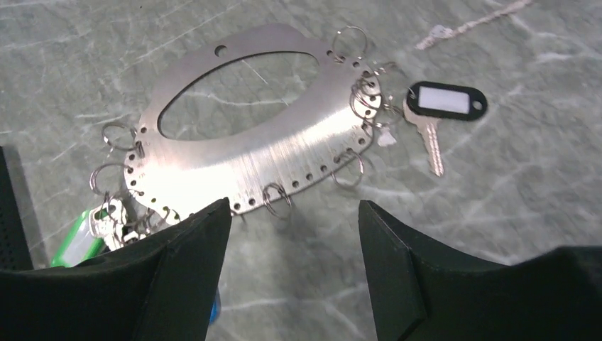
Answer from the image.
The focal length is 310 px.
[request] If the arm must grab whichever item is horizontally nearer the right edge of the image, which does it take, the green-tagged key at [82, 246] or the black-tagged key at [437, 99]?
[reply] the black-tagged key
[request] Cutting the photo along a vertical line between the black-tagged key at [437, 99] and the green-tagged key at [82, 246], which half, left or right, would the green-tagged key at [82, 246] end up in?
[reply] left
